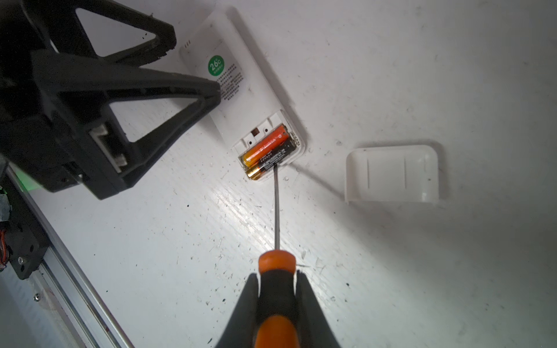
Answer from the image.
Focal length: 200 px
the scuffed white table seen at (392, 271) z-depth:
13.8 centimeters
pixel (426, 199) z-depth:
12.9 centimeters
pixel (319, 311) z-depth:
6.2 centimeters
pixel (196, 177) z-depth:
18.6 centimeters
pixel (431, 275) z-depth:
13.1 centimeters
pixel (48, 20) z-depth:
12.5 centimeters
